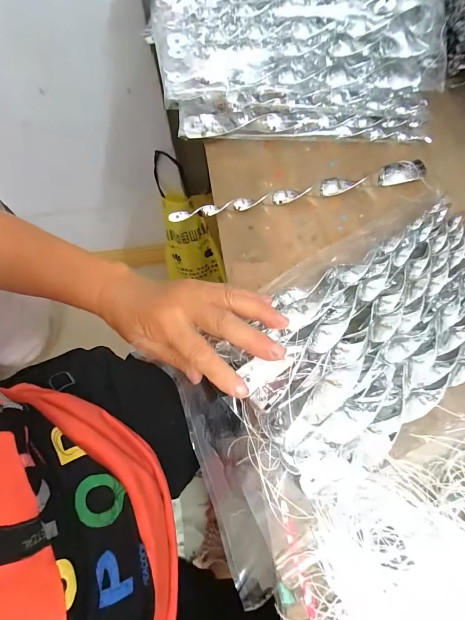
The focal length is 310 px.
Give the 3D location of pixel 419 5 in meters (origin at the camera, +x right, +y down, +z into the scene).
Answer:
(0.194, -0.316, 0.327)

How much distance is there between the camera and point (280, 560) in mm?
233

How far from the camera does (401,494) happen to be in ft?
0.815

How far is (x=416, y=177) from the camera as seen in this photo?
0.362 m

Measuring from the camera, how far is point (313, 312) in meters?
0.271

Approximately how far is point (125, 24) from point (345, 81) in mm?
375

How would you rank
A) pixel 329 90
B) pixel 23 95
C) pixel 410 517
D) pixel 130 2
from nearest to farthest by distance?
pixel 410 517 < pixel 329 90 < pixel 130 2 < pixel 23 95

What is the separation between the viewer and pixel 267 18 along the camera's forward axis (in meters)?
0.311

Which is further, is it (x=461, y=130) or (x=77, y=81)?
(x=77, y=81)

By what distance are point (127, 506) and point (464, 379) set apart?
31.9cm

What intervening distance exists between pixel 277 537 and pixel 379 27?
0.486 m

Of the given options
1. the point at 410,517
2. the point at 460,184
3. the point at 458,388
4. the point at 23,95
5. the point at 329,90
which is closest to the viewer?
the point at 410,517

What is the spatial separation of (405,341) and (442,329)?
4.2cm

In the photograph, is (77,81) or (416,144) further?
(77,81)

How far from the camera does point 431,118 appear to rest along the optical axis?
1.319ft

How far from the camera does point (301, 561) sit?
23.5cm

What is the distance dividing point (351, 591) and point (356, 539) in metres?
0.031

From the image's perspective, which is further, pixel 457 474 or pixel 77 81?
pixel 77 81

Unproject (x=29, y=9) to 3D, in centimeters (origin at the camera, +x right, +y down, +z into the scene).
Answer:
(-35.7, -52.9, 55.3)

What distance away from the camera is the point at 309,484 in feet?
0.809

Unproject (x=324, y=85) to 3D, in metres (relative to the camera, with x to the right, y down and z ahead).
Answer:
(0.097, -0.236, 0.332)

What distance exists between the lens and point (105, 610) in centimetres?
23.5

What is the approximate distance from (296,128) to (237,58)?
10.4 cm
